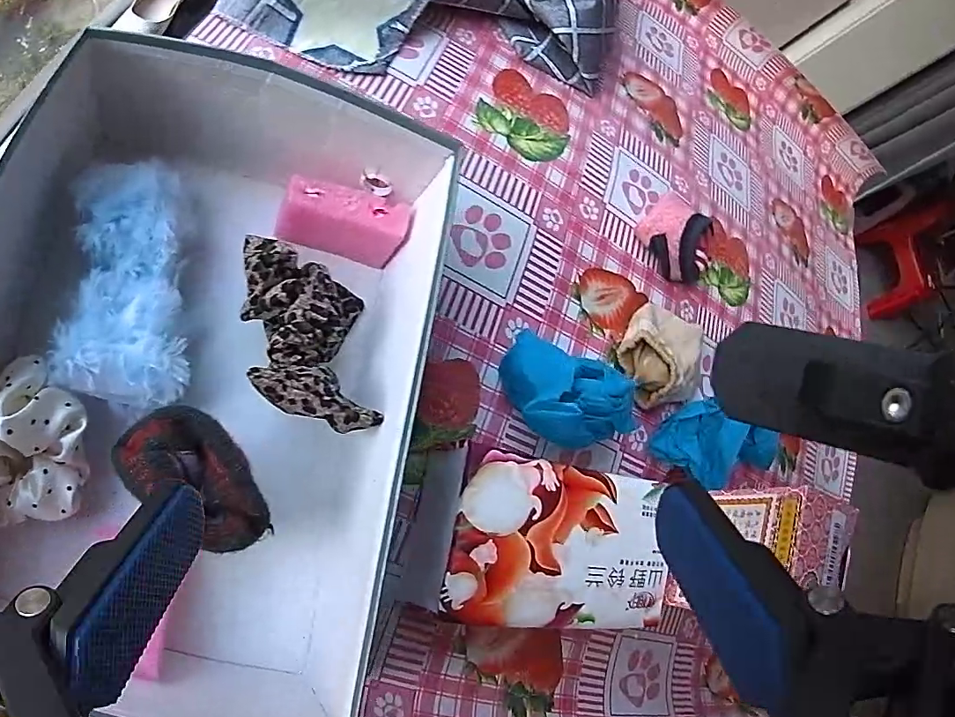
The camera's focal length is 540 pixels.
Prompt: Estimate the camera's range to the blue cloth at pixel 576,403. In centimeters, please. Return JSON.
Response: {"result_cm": 29}

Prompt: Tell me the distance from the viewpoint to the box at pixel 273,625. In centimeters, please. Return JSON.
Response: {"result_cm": 25}

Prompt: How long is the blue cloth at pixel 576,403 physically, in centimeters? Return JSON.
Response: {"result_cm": 9}

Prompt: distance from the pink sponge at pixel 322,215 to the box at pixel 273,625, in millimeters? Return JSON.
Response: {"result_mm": 223}

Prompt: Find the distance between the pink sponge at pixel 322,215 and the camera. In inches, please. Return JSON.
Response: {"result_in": 11}

